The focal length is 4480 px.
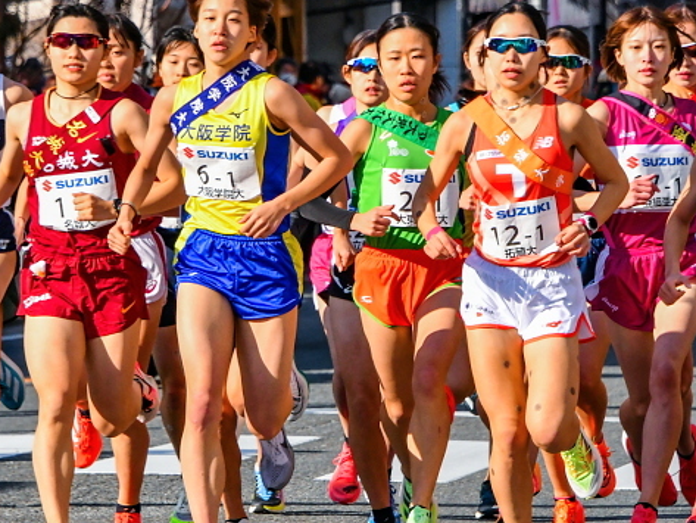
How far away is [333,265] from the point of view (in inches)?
690

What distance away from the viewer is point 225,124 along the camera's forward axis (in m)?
15.6

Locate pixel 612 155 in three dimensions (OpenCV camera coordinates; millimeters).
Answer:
(924, -370, 15621)

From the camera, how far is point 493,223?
50.2ft

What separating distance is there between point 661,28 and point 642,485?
1.81m

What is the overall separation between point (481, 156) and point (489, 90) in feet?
1.78

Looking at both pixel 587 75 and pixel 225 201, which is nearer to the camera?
pixel 225 201

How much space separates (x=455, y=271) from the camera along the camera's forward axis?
54.8 ft

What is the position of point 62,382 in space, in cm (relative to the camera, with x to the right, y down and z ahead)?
(-100, 42, 1578)

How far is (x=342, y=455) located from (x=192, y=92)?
4.31 m

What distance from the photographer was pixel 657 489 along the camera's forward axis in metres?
17.3

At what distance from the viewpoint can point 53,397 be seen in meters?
15.8

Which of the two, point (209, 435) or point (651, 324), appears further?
point (651, 324)

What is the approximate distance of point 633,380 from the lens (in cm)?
1819

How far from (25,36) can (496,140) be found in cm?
2953

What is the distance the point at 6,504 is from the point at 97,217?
359cm

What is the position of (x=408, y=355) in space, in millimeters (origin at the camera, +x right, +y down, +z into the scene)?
(228, 356, 16969)

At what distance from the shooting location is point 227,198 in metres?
15.6

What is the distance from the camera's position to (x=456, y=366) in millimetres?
17308

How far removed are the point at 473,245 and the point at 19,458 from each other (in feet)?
20.5
